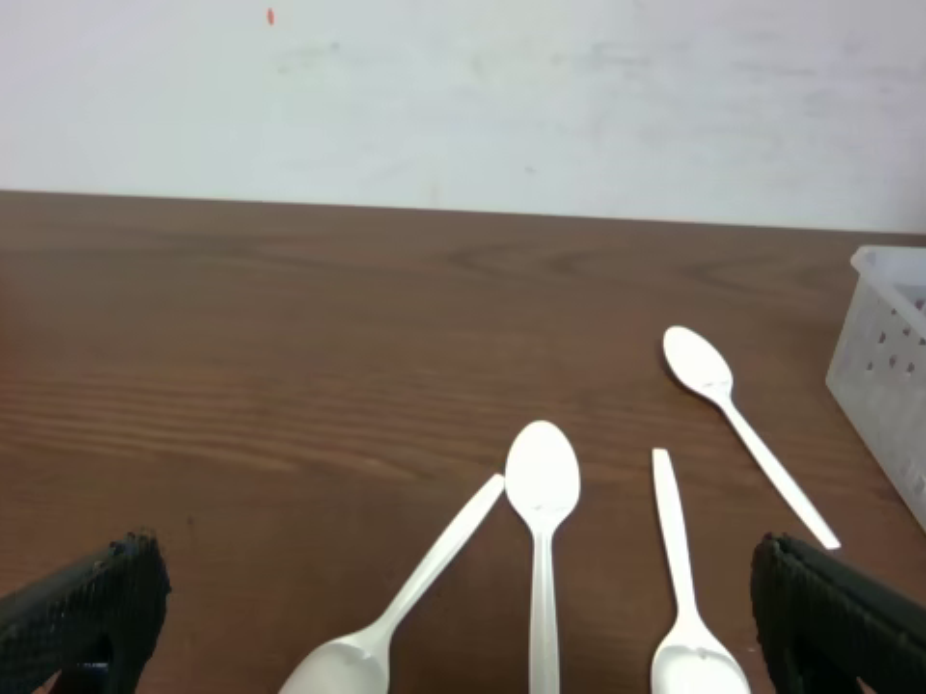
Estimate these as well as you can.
Q1. Along the gripper's axis, how far is the white spoon at 338,662 ahead of the jaws? No need to be exact. Reply in plain English.
A1. Approximately 89 millimeters.

Q2. does the gripper need to shift left to line up with the white spoon at 338,662
Return a boolean.
A2. true

